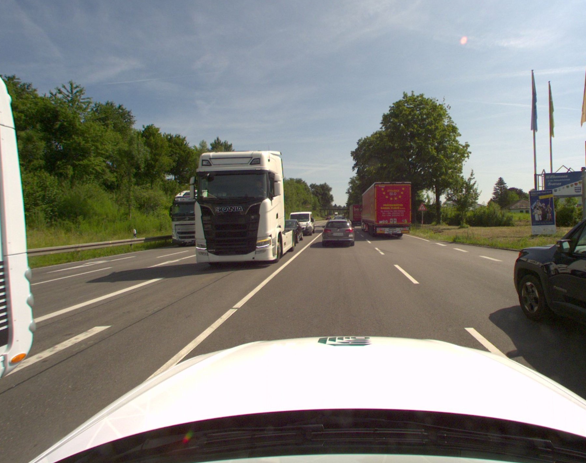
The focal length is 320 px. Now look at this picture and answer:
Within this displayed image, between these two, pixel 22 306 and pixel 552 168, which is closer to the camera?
pixel 22 306

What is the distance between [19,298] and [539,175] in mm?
25992

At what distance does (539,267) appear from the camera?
13.1 feet

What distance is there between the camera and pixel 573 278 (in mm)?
3355

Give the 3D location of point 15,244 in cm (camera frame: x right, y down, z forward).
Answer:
(-200, 8, 266)

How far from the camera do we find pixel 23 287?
273 cm

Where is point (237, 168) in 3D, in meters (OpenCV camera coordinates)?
(-1.67, -1.95, 10.13)

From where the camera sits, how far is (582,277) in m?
3.24

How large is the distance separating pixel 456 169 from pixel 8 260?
4242 centimetres

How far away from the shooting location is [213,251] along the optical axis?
10228 millimetres

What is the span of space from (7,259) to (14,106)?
112 cm

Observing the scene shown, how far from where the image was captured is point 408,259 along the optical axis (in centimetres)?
1117

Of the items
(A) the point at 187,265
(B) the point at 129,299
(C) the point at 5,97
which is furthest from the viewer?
(A) the point at 187,265

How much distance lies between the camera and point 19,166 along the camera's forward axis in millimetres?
2684

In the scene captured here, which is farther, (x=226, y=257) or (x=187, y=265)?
(x=187, y=265)

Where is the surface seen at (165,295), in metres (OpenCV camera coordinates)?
(-2.57, 1.29, 7.05)

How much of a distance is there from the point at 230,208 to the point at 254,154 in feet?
6.02

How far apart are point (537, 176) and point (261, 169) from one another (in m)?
20.1

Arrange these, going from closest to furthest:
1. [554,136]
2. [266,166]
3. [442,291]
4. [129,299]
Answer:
1. [442,291]
2. [129,299]
3. [266,166]
4. [554,136]

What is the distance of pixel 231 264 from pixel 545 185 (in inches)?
836

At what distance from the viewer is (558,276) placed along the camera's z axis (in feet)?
11.9

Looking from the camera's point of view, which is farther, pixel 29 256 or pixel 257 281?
pixel 257 281

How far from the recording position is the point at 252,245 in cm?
1005
